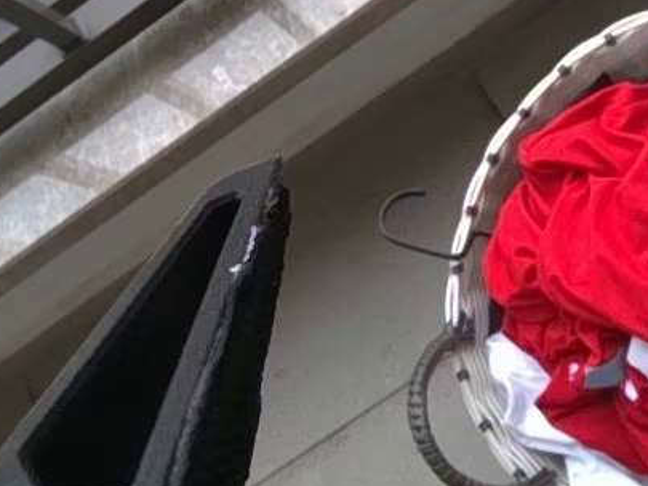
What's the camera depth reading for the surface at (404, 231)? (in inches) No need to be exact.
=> 44 in
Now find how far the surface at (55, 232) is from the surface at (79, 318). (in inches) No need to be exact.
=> 10 in
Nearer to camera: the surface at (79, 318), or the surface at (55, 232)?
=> the surface at (55, 232)
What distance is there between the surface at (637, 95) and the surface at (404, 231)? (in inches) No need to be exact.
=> 18 in
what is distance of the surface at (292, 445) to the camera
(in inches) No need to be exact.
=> 45 in
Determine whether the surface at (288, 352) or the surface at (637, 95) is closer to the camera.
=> the surface at (637, 95)
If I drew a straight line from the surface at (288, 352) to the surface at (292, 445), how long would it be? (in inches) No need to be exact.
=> 4 in
